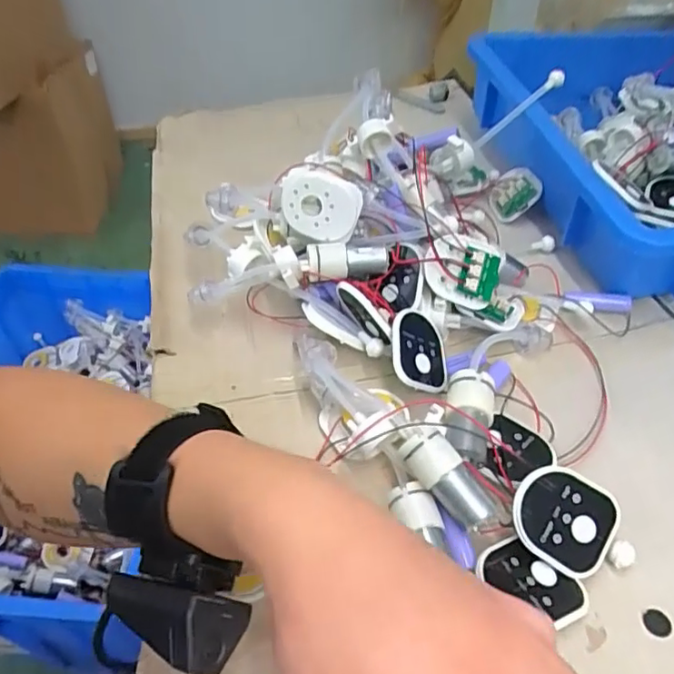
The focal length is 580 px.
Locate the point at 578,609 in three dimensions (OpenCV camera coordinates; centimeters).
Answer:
(12.2, 13.8, 29.3)

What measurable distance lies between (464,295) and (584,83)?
1.448 feet

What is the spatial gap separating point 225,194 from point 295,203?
0.08m

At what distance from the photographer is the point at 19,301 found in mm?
984

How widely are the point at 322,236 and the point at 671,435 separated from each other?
277 mm

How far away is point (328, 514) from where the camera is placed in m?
0.20

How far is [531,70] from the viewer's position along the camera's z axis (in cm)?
66.9

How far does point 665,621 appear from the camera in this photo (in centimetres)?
29.8

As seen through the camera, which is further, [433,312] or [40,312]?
[40,312]

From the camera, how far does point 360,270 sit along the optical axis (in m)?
0.43

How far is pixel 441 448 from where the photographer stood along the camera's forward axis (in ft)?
1.07

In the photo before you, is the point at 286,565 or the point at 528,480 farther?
the point at 528,480

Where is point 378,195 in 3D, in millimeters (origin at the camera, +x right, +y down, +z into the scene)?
(31, -105, 428)

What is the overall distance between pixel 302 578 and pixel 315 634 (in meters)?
0.02

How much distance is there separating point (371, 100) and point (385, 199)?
0.12 meters

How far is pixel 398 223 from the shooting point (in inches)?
17.56

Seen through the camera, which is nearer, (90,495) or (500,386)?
(90,495)

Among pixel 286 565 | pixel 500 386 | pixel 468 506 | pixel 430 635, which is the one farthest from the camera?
pixel 500 386

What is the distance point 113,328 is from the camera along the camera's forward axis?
998 mm

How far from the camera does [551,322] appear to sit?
1.493 ft

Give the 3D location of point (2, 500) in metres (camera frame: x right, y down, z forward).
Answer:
(-0.163, 0.080, 0.281)

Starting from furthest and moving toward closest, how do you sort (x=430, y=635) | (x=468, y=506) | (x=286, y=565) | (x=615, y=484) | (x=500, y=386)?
(x=500, y=386), (x=615, y=484), (x=468, y=506), (x=286, y=565), (x=430, y=635)

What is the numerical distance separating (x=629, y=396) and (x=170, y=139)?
2.089 ft
